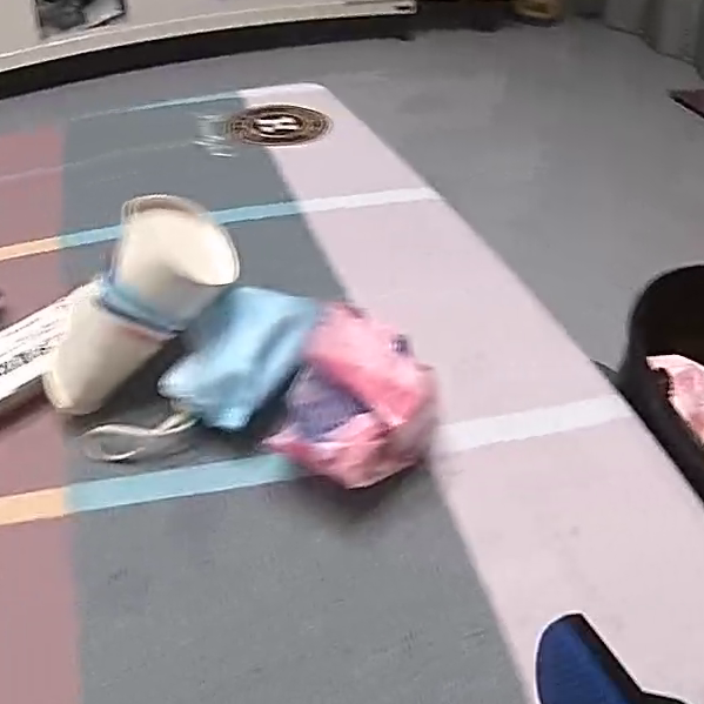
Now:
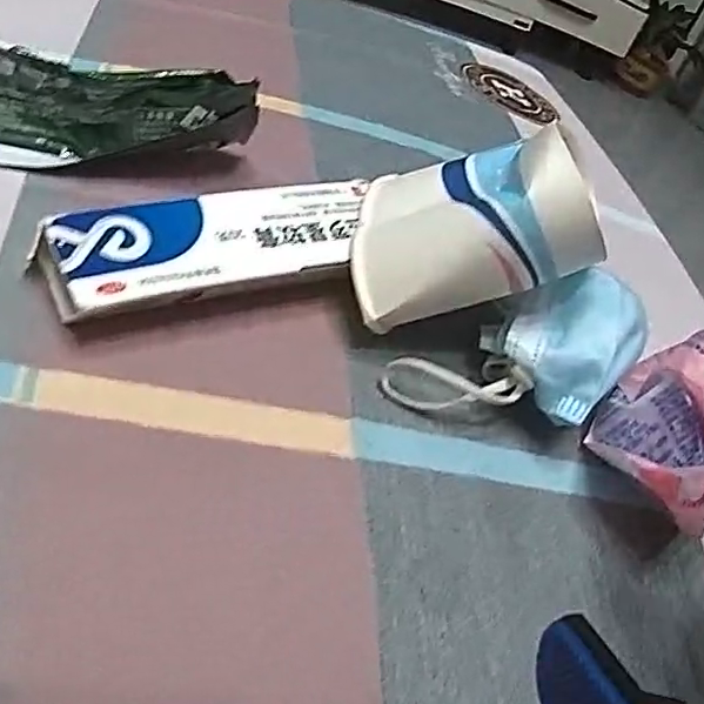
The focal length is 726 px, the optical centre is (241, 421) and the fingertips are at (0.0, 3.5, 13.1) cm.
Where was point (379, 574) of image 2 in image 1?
[79, 596]
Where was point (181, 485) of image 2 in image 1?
out of view
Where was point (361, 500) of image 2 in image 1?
[70, 544]
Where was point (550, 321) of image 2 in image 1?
[203, 353]
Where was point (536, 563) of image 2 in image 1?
[224, 551]
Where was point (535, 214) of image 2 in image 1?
[128, 288]
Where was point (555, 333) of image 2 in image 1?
[201, 362]
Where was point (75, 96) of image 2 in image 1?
out of view
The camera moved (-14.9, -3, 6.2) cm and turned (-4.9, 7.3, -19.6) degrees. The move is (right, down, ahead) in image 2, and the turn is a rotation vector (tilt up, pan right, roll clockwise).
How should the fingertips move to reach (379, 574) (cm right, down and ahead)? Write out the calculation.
Same point in image 1: (79, 596)
Lens distortion: small
With the camera's turn undone = (79, 596) rotated by (4.9, -7.3, 19.6) degrees = (-58, 457)
Shift in x = -58 − 379 = -437 px
Pixels from centre = -58 − 241 = -299 px
Depth = (focal length × move right − pixels from centre × move ahead) / shift = (726 × (-14.9) − (-299) × 6.2) / (-437) = (-10817.4 − (-1853.8)) / (-437) = -8963.6 / (-437) = 20.5 cm
Right of the camera = (x − centre x) × depth / focal length = (379 − 241) × 20.5 / 726 = 3.9 cm
Down from the camera = (y − centre y) × depth / focal length = (574 − 421) × 20.5 / 726 = 4.3 cm
From the fingertips = (right, down, depth) − fingertips = (3.9, 4.3, 20.5) − (0.0, 3.5, 13.1) = (3.9, 0.8, 7.4) cm
Is that point where the fingertips would close? no
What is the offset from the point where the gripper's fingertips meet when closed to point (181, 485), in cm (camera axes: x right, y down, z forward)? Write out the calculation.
Same point in image 1: out of view, so can't triangulate
Depth by eye ≈ 20.1 cm
Right of the camera = (x − centre x) × depth / focal length = (181 − 241) × 20.1 / 726 = -1.7 cm
Down from the camera = (y − centre y) × depth / focal length = (485 − 421) × 20.1 / 726 = 1.8 cm
From the fingertips = (right, down, depth) − fingertips = (-1.7, 1.8, 20.1) − (0.0, 3.5, 13.1) = (-1.7, -1.7, 7.0) cm
Is that point where the fingertips would close? no
